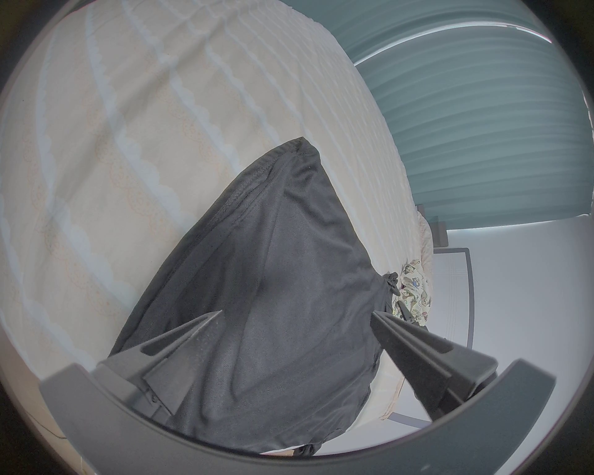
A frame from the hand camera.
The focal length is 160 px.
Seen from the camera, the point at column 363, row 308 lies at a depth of 31.7cm.
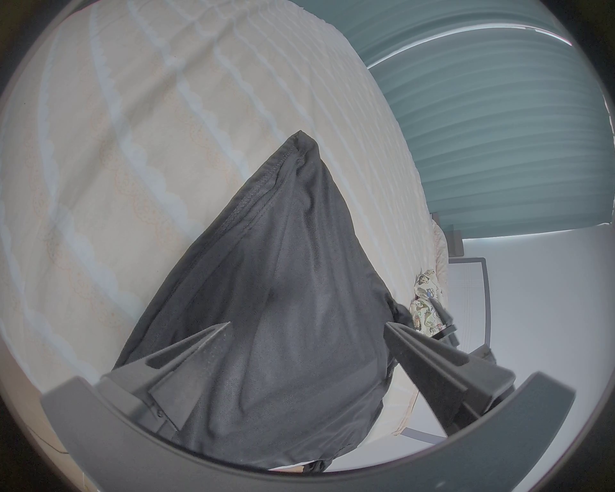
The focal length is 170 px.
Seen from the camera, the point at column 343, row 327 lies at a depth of 24.0cm.
